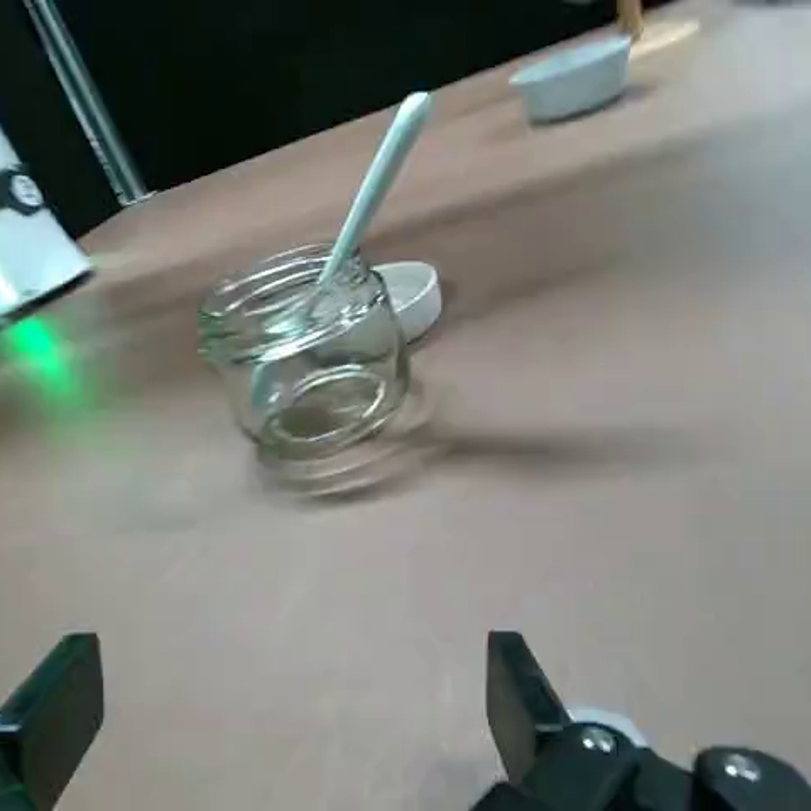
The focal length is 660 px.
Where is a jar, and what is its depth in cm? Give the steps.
Location: (308, 355)
Endpoints: (228, 392), (393, 310)
Apparent size = √((393 - 228)² + (392 - 310)²) = 184 px
Real size ≈ 7.9 cm
Depth = focal length · real size / apparent size = 660 · 7.9 / 184 = 28.3 cm
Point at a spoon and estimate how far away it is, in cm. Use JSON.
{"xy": [413, 110], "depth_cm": 21.9}
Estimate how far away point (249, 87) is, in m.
1.236
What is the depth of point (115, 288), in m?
0.725
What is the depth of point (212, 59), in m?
1.222
